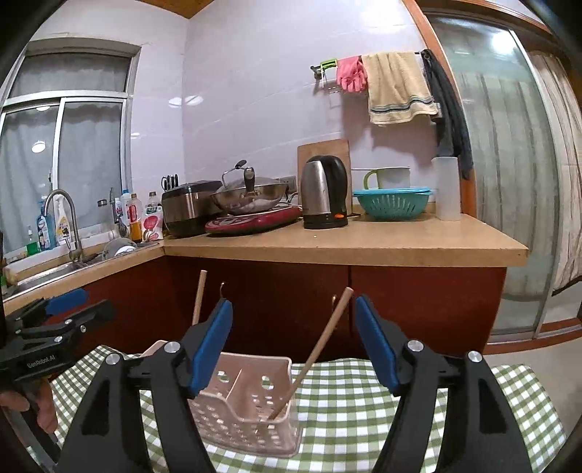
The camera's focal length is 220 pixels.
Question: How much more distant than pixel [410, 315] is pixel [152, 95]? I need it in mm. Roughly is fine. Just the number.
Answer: 688

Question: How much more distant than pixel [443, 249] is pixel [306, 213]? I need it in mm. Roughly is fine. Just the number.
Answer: 370

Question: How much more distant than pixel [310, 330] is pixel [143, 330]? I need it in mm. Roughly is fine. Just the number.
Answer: 123

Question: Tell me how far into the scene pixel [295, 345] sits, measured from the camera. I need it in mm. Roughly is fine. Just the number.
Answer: 601

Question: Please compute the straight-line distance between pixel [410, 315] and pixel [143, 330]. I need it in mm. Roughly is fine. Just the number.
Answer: 904

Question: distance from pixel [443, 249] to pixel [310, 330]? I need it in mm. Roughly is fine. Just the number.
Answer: 385

